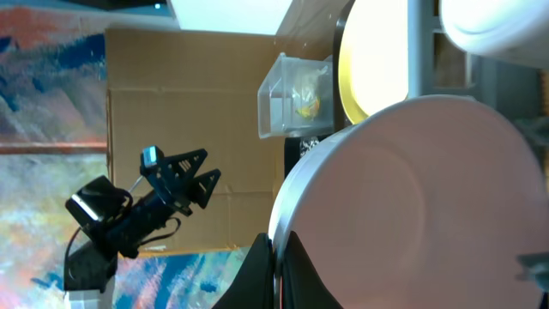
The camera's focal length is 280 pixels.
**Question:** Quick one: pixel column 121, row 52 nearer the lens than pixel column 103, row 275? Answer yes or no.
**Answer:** no

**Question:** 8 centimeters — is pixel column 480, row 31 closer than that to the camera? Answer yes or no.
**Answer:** no

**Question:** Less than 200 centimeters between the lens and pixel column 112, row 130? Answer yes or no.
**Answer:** yes

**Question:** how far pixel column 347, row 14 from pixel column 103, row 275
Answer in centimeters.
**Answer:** roughly 55.5 centimeters

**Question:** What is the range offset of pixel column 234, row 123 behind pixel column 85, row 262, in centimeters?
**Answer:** roughly 63.4 centimeters

